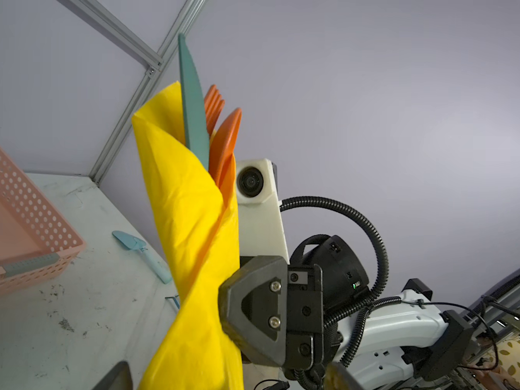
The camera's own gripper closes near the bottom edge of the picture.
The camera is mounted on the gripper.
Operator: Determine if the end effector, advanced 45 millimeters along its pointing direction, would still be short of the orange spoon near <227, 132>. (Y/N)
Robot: Y
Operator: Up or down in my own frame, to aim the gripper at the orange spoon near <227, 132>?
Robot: up
